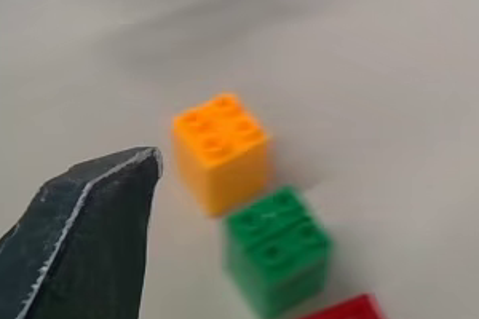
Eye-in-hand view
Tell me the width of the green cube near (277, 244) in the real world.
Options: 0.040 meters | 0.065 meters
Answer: 0.040 meters
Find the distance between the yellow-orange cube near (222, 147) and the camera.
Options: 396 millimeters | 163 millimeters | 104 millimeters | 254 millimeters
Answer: 254 millimeters
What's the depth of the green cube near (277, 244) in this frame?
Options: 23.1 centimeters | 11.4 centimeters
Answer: 23.1 centimeters
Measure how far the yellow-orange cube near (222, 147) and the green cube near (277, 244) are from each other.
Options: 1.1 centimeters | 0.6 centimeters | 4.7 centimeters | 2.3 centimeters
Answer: 4.7 centimeters
